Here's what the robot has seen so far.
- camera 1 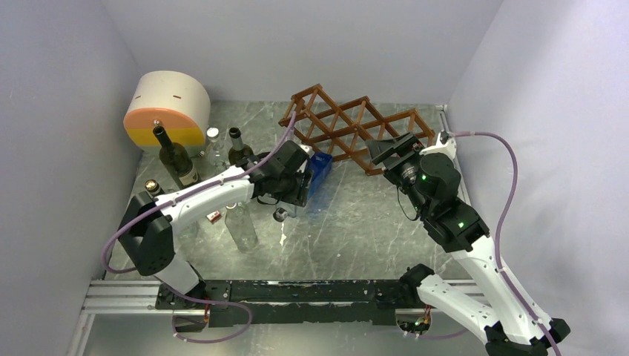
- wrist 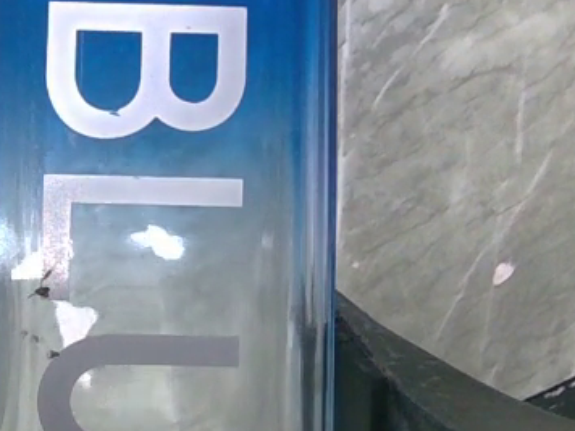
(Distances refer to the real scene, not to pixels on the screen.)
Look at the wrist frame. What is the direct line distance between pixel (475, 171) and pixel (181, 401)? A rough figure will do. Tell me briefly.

That's roughly 22 centimeters.

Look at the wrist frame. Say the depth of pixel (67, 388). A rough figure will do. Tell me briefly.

About 10 centimeters.

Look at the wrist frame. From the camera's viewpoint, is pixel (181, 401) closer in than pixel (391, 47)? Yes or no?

yes

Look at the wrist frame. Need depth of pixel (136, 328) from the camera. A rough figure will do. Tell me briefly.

About 10 centimeters from the camera.

